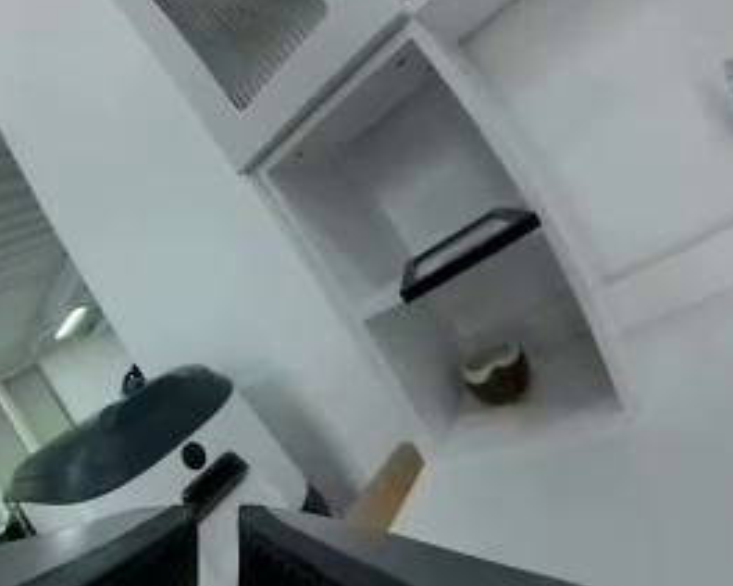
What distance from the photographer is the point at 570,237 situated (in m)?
0.498

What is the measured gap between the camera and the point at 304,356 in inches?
39.97

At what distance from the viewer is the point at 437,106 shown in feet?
2.208

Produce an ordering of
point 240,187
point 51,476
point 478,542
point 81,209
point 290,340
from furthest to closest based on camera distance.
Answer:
point 81,209, point 290,340, point 240,187, point 51,476, point 478,542

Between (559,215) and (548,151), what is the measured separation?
0.192 metres

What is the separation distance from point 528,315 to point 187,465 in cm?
66.6

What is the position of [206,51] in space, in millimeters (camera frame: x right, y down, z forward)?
(-202, -339, 502)

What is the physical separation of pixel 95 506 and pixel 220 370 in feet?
2.012

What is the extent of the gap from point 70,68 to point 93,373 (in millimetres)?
4700

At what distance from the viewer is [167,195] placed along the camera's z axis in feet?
3.285

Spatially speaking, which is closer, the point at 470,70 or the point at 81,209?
the point at 470,70

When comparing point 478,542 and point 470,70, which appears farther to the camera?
point 470,70

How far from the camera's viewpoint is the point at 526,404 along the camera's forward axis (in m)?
0.623

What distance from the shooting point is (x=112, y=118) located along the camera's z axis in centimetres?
97.4

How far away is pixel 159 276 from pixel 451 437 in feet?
3.079

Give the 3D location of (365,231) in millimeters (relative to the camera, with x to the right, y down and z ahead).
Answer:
(-1, -100, 699)

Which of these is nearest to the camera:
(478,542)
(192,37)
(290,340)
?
(478,542)

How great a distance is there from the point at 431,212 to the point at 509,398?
331mm

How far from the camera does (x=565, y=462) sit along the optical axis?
1.591ft

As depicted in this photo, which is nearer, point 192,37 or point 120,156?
point 192,37

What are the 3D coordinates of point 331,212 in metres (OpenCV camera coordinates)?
(-0.050, -0.124, 0.643)

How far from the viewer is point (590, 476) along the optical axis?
1.457ft

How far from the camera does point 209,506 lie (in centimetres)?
68.7
